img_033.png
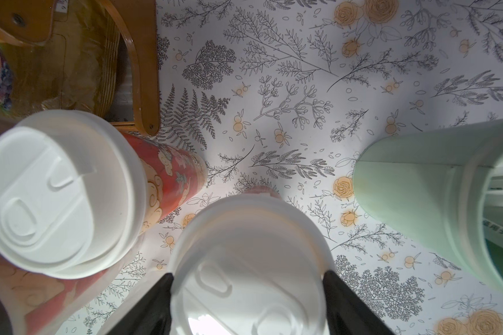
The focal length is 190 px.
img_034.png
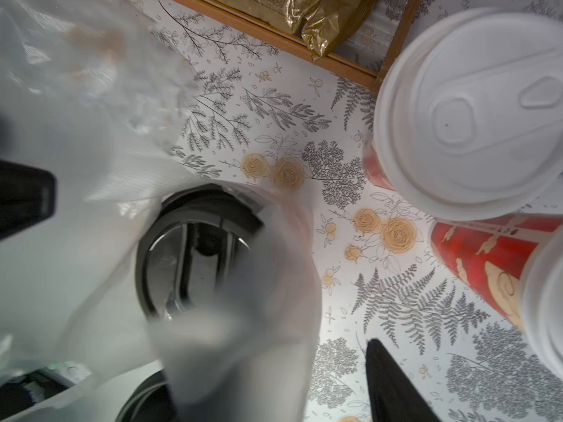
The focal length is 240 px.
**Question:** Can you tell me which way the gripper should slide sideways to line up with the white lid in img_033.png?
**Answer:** Left

